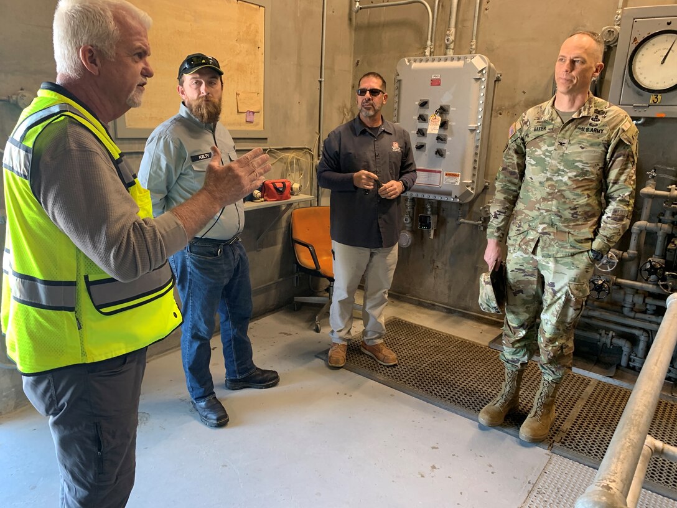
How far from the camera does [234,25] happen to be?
313 centimetres

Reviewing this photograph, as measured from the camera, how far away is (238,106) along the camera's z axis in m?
3.26

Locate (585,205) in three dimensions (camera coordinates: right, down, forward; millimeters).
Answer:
(1119, -219, 2146)

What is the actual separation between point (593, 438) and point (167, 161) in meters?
2.44

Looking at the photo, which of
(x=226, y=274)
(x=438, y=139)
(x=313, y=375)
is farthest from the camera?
(x=438, y=139)

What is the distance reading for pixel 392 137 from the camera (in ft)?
9.40

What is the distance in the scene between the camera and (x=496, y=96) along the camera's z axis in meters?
3.49

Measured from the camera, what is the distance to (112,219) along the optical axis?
1.05 meters

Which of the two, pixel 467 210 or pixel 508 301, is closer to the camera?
pixel 508 301

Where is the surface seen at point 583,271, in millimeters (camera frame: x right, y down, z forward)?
(1107, 77, 2141)

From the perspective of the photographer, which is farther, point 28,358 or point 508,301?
point 508,301

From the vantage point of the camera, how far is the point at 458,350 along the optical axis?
10.9ft

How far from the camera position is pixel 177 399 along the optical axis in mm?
2602

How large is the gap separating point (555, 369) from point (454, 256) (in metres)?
1.69

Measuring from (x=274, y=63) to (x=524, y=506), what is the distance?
3164 millimetres

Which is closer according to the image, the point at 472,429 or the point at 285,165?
the point at 472,429

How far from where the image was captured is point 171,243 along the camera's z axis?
1.16m

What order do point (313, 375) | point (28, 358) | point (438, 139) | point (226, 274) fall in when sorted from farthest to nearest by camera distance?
point (438, 139) → point (313, 375) → point (226, 274) → point (28, 358)

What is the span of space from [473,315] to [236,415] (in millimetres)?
2170

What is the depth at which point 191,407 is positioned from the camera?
8.30 ft

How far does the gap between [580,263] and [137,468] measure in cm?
216

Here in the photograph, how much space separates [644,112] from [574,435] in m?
1.84

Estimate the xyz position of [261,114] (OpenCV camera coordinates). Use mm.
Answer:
(-562, -1022, 3461)
